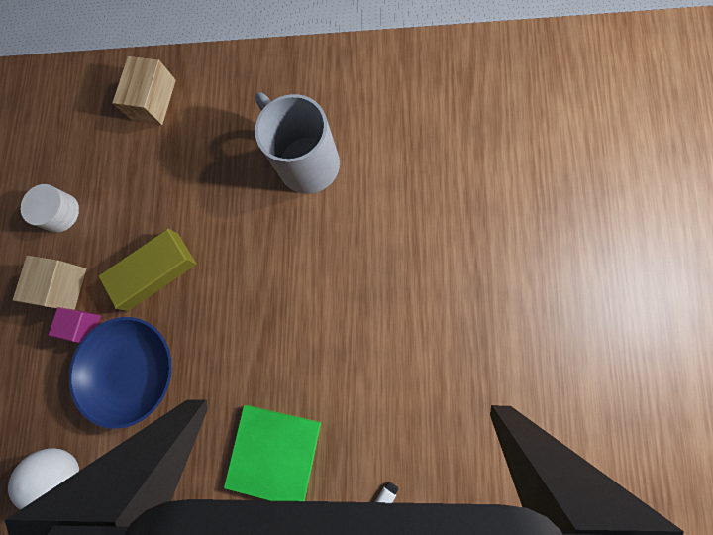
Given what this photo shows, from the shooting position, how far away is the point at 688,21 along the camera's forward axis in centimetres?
49.2

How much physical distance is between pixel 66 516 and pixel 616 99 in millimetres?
564

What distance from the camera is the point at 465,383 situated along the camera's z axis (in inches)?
17.34

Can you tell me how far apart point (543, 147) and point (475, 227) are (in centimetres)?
11.4

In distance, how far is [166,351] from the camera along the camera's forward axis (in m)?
0.46

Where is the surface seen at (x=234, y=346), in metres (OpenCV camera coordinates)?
(-0.128, 0.082, 0.473)

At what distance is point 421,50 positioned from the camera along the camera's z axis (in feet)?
1.70

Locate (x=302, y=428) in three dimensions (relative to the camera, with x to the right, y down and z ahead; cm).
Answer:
(-5.2, 15.6, 44.0)

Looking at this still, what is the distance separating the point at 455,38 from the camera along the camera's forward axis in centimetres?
51.8

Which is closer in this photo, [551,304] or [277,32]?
[551,304]

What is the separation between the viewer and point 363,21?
143.8 centimetres

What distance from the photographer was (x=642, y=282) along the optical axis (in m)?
0.44

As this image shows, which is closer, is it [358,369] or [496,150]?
[358,369]

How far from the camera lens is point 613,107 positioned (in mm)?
481

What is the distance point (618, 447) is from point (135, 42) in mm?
1739

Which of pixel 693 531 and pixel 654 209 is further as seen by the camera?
pixel 654 209

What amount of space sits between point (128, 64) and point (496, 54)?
0.42 m
